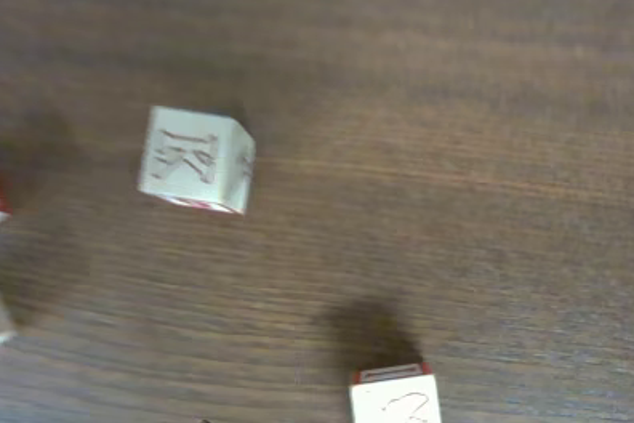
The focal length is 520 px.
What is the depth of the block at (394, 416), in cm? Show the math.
Real span ≈ 2.9 cm
Edge pixels: (355, 422), (439, 410)
Apparent span = sqrt((439 - 355)^2 + (422 - 410)^2) = 85 px
Depth = focal length * real span / apparent span = 520 * 2.9 / 85 = 17.7 cm
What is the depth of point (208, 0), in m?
0.214
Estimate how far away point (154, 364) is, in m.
0.208
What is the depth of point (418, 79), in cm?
21.7
